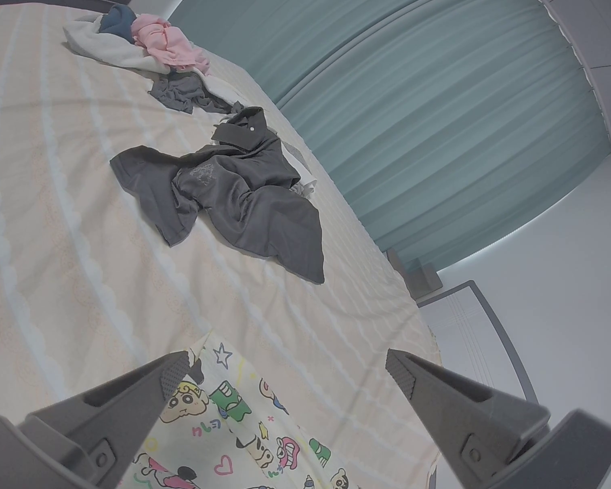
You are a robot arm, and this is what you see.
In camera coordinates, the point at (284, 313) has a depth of 32 cm.
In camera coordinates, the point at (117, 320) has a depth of 14 cm.
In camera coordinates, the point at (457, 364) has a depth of 80 cm.
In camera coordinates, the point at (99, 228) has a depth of 15 cm.
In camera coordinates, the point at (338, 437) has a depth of 26 cm.
